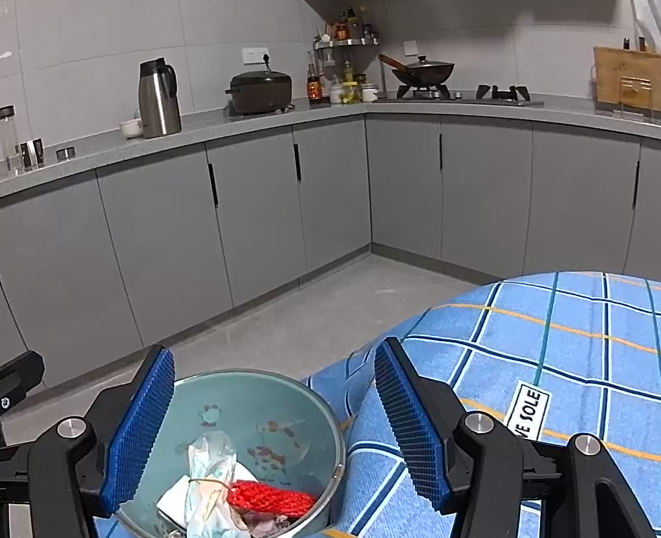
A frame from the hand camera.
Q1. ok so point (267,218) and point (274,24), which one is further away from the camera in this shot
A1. Point (274,24).

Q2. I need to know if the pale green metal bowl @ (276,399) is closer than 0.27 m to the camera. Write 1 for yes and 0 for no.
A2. 0

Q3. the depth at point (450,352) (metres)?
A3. ~0.39 m.

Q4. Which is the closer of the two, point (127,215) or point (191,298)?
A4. Point (127,215).

